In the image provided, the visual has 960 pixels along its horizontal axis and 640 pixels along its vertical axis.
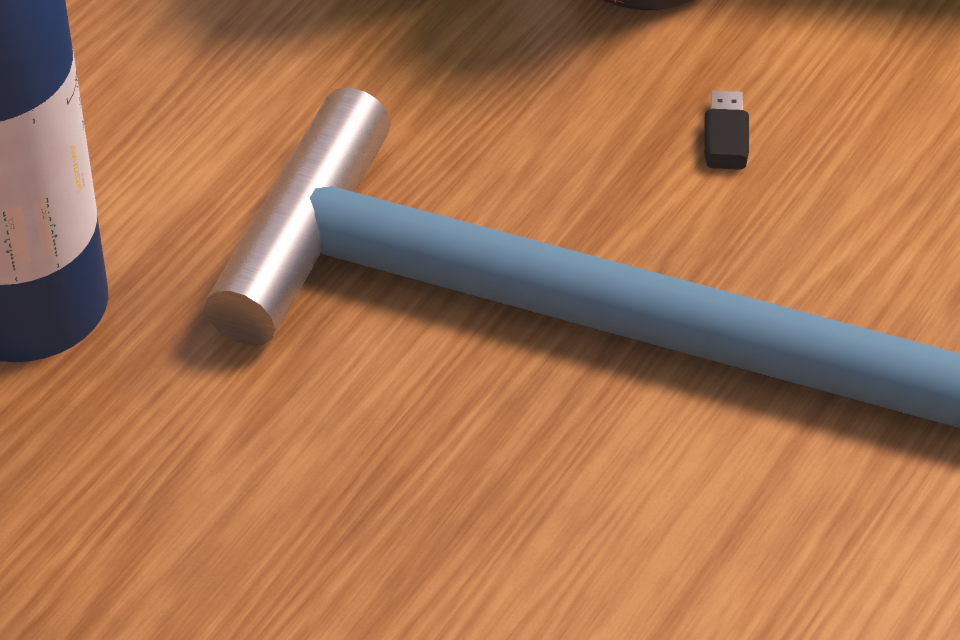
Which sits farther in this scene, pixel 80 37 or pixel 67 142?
pixel 80 37

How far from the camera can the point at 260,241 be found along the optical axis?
3.124 feet

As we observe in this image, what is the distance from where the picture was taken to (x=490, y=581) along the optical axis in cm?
88.5

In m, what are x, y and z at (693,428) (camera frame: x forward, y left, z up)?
(0.929, -0.073, -0.037)

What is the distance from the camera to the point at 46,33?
85.7cm

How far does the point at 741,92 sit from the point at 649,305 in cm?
13.3

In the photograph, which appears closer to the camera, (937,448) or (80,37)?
(937,448)

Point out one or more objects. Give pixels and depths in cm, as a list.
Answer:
- USB stick (726, 131): 101.6 cm

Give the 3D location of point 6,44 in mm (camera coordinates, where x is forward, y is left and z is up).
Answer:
(847, 148, 86)

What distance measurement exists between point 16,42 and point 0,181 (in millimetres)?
56

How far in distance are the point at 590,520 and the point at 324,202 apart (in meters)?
0.157

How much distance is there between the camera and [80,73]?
1050mm

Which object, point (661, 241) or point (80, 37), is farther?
point (80, 37)

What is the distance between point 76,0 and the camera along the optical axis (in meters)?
1.078

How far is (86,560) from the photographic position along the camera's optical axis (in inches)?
35.08

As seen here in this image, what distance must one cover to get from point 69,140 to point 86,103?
147mm

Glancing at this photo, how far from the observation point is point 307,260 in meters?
0.960

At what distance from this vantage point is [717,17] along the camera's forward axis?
1.072m
